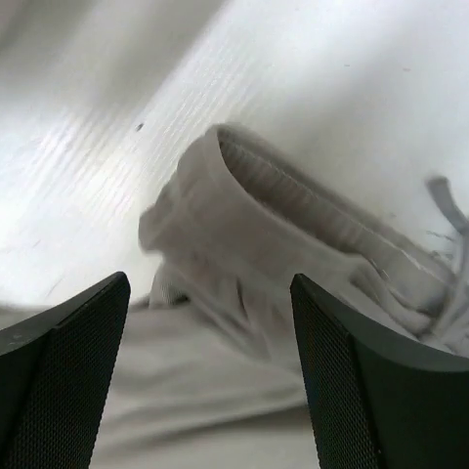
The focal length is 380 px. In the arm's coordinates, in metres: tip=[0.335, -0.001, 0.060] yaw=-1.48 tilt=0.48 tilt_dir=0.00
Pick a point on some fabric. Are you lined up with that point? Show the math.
Fabric: pixel (208, 393)
Where the gripper would land: (208, 237)
Error right in the image ≈ -0.001 m
Error up in the image ≈ -0.107 m
Image right, in the arm's axes = (cos(yaw), sin(yaw)) = (cos(-1.48), sin(-1.48)) = (0.091, -0.996)
Image up, in the arm's axes = (-sin(yaw), cos(yaw)) = (0.996, 0.091)
Move = error right × image right + error up × image up = -0.001 × (0.091, -0.996) + (-0.107) × (0.996, 0.091) = (-0.107, -0.009) m
Goal = tip + move = (0.335, -0.001) + (-0.107, -0.009) = (0.228, -0.010) m
Length of the move = √((-0.107)² + (-0.009)²) = 0.107 m
Lined up (within 0.02 m)? 0.107 ≥ 0.02, so no
